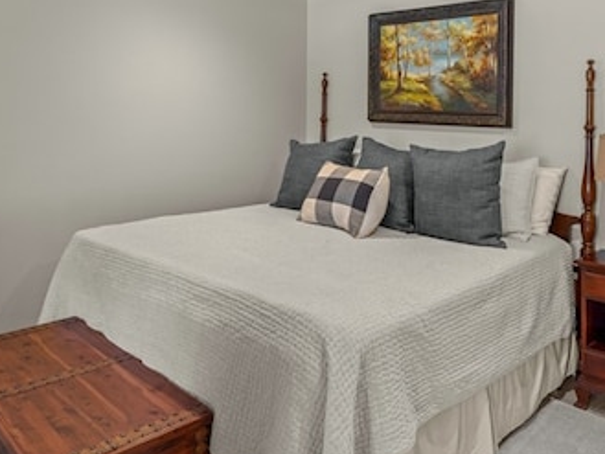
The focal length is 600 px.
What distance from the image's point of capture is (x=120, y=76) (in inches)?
142

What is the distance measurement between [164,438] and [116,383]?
1.37ft

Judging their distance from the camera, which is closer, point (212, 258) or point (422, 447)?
point (422, 447)

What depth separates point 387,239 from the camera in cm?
306

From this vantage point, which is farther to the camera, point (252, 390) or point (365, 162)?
point (365, 162)

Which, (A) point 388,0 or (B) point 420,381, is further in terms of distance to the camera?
(A) point 388,0

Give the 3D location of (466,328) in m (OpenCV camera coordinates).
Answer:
(0.62, 0.37, 2.29)

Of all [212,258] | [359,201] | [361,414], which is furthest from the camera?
[359,201]

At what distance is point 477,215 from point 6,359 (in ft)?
7.10

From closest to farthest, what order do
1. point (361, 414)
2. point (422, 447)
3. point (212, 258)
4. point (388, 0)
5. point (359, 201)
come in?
point (361, 414) → point (422, 447) → point (212, 258) → point (359, 201) → point (388, 0)

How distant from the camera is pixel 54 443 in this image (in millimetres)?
1887

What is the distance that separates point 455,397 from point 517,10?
2300 mm

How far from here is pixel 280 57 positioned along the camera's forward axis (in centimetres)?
446

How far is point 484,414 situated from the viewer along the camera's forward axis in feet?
8.14

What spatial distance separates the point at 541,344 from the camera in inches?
109

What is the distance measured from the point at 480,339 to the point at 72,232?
2.35 meters

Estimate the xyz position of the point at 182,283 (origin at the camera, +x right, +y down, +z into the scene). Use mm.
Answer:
(-455, 211, 2368)

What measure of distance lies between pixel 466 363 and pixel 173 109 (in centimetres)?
251

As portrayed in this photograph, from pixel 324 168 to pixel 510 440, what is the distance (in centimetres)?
173

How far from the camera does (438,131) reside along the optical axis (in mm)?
3866

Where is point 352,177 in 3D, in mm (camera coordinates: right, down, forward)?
(278, -280, 3313)

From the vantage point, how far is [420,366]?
2069 millimetres

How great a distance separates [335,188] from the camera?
10.9 feet
